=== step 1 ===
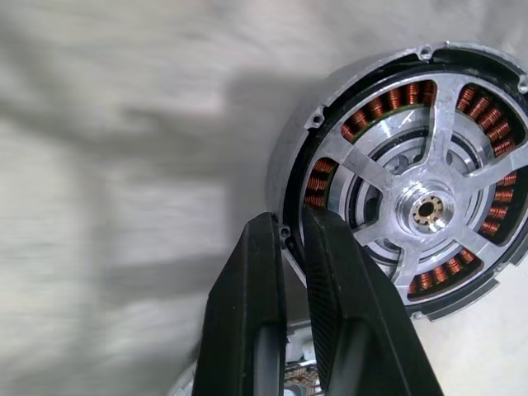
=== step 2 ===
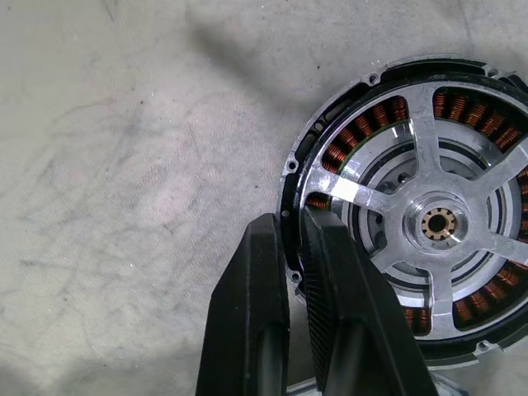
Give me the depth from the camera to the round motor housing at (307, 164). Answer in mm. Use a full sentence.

The camera sees the round motor housing at (307, 164) at a depth of 107 mm.

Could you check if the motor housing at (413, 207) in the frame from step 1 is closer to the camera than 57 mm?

No

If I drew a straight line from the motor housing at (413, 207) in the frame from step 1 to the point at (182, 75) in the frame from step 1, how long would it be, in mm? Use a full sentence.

From the motor housing at (413, 207) in the frame from step 1 to the point at (182, 75) in the frame from step 1 it is 81 mm.

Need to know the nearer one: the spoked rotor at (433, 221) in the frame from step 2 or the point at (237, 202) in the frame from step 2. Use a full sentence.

Out of the spoked rotor at (433, 221) in the frame from step 2 and the point at (237, 202) in the frame from step 2, closest to the camera is the spoked rotor at (433, 221) in the frame from step 2.

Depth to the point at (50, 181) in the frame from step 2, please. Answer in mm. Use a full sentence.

From the lens, the point at (50, 181) in the frame from step 2 is about 127 mm away.

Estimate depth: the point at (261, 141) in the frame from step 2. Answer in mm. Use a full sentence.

The camera sees the point at (261, 141) in the frame from step 2 at a depth of 126 mm.

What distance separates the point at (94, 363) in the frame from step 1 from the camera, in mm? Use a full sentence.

The distance between the camera and the point at (94, 363) in the frame from step 1 comes out to 103 mm.

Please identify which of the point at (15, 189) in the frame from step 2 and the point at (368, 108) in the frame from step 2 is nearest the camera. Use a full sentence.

Of the point at (15, 189) in the frame from step 2 and the point at (368, 108) in the frame from step 2, the lower depth value goes to the point at (368, 108) in the frame from step 2.

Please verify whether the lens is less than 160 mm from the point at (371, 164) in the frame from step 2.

Yes

